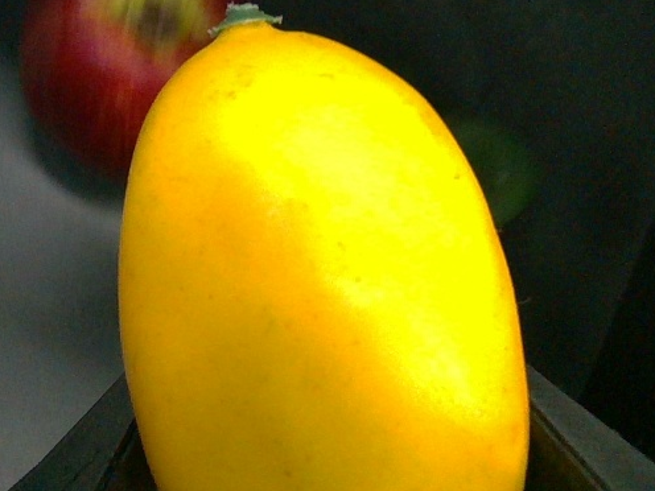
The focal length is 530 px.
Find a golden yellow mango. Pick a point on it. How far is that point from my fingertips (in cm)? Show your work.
Where the fingertips would meet: at (314, 343), depth ≈ 10.0 cm
Golden yellow mango: at (325, 300), depth ≈ 6.0 cm
Forward = object depth - fingertip depth = 6.0 - 10.0 = -4.0 cm
Right of the fingertips ≈ -0.2 cm
Down from the fingertips ≈ -1.4 cm
Straight-line distance = sqrt(forward^2 + right^2 + down^2) = sqrt((-4.0)^2 + (-0.2)^2 + (-1.4)^2) = 4.2 cm
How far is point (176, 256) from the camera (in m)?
0.065
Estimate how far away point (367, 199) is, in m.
0.063
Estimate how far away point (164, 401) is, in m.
0.064
